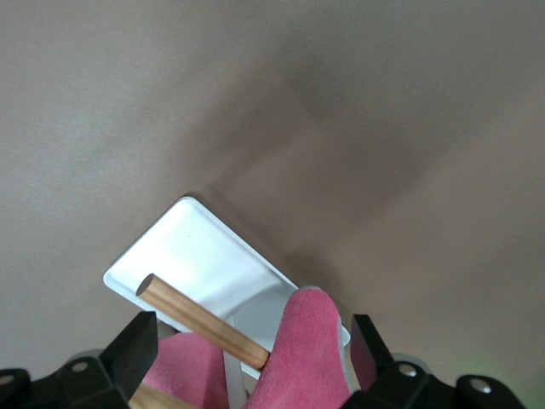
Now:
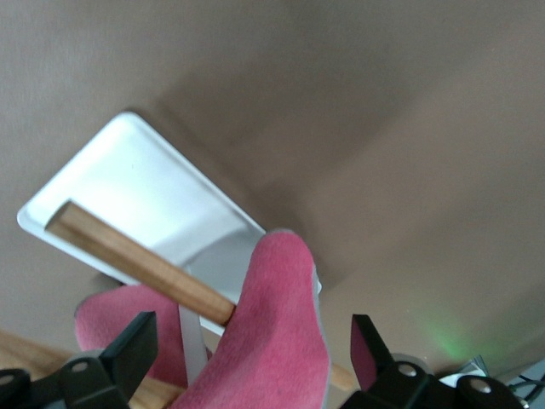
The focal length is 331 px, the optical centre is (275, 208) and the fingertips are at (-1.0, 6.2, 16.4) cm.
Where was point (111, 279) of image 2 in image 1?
[169, 327]
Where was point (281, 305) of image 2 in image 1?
[308, 354]
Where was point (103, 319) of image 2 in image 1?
[164, 361]
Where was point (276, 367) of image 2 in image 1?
[304, 408]
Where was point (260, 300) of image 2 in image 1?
[290, 349]
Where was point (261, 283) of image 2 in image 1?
[290, 334]
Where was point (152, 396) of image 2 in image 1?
out of view
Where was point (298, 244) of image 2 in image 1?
[324, 300]
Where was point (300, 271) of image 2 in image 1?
[326, 323]
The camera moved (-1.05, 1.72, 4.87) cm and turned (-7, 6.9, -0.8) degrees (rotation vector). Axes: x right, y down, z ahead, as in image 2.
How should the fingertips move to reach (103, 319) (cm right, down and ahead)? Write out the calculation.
In image 1: (164, 361)
Lens distortion: small
Without the rotation = (164, 361) rotated by (7, -6.9, 0.8) degrees = (122, 319)
Disparity in x = 122 - 103 = 19 px
Pixels from centre = 122 - 275 = -153 px
Depth = (focal length * move right - pixels from centre * move ahead) / disparity = (331 * (-1.05) - (-153) * 4.87) / 19 = (-347.55 - (-745.11)) / 19 = 397.56 / 19 = 20.9 cm
Right of the camera ≈ -11.0 cm
Down from the camera ≈ 7.1 cm
Offset = (right, down, depth) - fingertips = (-11.0, 7.1, 20.9) - (-1.0, 6.2, 16.4) = (-10.0, 0.9, 4.5) cm
Would closing now pinch that exact spot? no
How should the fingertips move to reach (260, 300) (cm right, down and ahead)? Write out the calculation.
In image 1: (290, 349)
Lens distortion: small
Without the rotation = (290, 349) rotated by (7, -6.9, 0.8) degrees = (249, 303)
Disparity in x = 249 - 260 = -11 px
Pixels from centre = 249 - 275 = -26 px
Depth = (focal length * move right - pixels from centre * move ahead) / disparity = (331 * (-1.05) - (-26) * 4.87) / (-11) = (-347.55 - (-126.62)) / (-11) = -220.93 / (-11) = 20.1 cm
Right of the camera = (x - centre x) * depth / focal length = (260 - 275) * 20.1 / 331 = -0.9 cm
Down from the camera = (y - centre y) * depth / focal length = (300 - 208) * 20.1 / 331 = 5.6 cm
Offset = (right, down, depth) - fingertips = (-0.9, 5.6, 20.1) - (-1.0, 6.2, 16.4) = (0.1, -0.6, 3.7) cm
Would closing now pinch that exact spot? no
